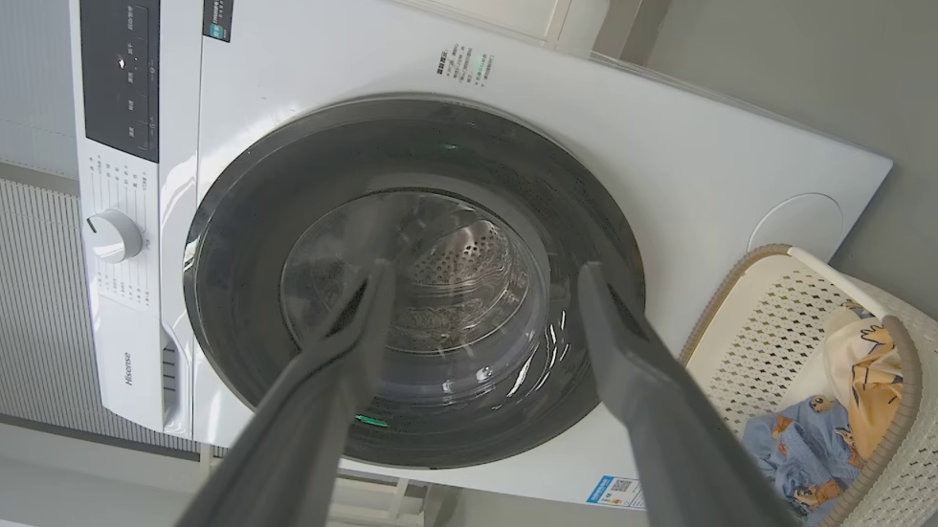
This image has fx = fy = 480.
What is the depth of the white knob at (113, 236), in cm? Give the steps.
Actual size: about 5.3 cm
Endpoints: (102, 211), (123, 260)
Size in pixels = sqrt((123 - 102)^2 + (260 - 211)^2) = 53 px
Depth = focal length * actual size / size in pixels = 480 * 5.3 / 53 = 48.0 cm
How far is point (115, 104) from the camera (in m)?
0.421
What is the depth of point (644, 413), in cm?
8.0
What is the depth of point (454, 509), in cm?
163.6
